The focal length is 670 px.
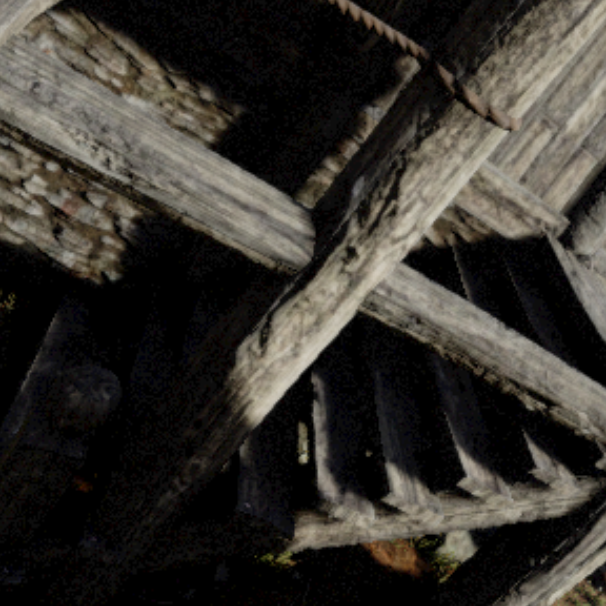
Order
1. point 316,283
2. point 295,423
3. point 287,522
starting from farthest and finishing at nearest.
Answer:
point 295,423 > point 287,522 > point 316,283

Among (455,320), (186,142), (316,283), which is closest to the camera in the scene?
(186,142)

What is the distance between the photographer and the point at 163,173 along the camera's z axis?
2.55 m

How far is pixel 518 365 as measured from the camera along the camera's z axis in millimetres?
3167

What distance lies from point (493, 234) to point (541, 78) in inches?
118

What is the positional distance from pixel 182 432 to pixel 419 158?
5.34 ft

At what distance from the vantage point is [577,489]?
3.53 meters

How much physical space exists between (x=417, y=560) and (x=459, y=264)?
245cm

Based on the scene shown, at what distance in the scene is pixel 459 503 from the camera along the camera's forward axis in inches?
145

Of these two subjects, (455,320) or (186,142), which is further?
(455,320)

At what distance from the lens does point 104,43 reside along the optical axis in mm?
4415

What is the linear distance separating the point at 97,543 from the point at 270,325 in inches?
56.7

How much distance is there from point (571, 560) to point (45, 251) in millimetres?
4099

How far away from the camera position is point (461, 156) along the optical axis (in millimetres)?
2511

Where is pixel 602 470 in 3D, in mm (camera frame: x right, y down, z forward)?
(1716, 963, 3657)

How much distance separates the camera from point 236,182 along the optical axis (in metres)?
2.65

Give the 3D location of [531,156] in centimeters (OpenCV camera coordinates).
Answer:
(178, -114, 496)

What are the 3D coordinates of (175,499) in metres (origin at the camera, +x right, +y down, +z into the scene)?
(-0.57, 0.92, 3.42)

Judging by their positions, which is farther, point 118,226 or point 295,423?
point 118,226

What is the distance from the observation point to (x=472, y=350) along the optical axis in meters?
3.09

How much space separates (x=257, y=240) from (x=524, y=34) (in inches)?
50.2

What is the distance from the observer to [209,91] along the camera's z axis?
4605mm

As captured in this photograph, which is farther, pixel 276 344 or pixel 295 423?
pixel 295 423
